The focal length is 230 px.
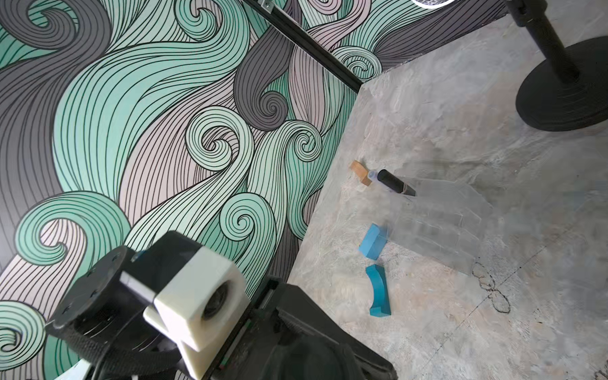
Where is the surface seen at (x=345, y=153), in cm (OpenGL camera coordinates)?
(11.6, 9.3, -62.3)

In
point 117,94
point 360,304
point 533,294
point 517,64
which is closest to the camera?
point 533,294

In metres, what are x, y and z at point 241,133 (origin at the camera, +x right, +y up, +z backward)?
(-0.170, 0.146, -0.625)

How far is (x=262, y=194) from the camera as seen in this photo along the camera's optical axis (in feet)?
2.18

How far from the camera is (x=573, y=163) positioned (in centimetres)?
24.3

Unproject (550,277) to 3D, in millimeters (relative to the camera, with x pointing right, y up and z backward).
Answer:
(259, -86, -235)

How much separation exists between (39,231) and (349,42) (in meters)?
0.83

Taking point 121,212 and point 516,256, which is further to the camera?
point 121,212

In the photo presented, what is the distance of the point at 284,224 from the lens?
70.5 cm

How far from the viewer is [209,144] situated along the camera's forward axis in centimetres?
58.8

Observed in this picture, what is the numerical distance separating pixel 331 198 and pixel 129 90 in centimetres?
52.6

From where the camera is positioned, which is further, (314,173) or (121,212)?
(314,173)

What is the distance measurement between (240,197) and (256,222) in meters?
0.09

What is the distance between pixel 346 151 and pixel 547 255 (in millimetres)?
443

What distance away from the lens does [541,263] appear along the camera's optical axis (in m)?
0.24

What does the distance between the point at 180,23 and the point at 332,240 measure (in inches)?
24.07

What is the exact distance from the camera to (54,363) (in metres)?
0.47

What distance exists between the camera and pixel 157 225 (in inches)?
21.39

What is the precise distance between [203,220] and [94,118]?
0.981 ft

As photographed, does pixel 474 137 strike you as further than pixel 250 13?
No

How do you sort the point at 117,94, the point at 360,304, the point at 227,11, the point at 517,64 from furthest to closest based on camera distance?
the point at 227,11 > the point at 117,94 > the point at 360,304 > the point at 517,64

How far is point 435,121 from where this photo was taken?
15.94 inches

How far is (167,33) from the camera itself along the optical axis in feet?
1.75
